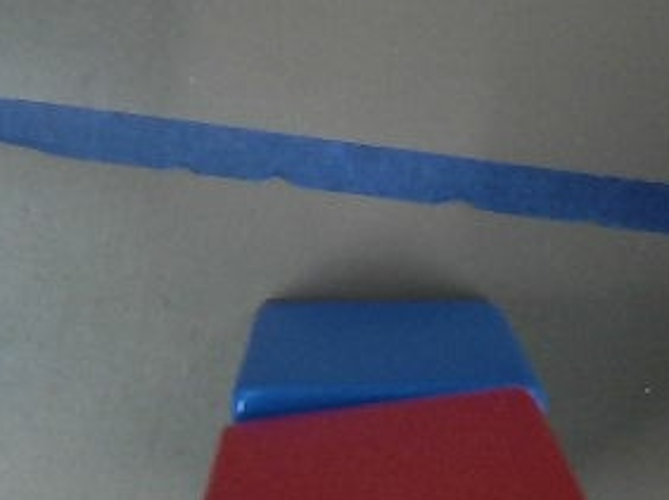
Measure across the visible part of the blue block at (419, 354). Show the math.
Real span ≈ 4.8 cm
Endpoints: (243, 360), (523, 351)
Span in pixels = √((523 - 243)² + (360 - 351)²) = 280 px
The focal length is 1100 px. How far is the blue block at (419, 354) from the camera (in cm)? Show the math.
Distance = focal length · real span / span in pixels = 1100 · 4.8 / 280 = 18.9 cm
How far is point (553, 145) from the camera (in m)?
0.212
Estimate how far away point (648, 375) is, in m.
0.223
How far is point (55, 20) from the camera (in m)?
0.207
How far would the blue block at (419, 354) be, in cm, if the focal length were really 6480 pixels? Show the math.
Distance = focal length · real span / span in pixels = 6480 · 4.8 / 280 = 111.1 cm
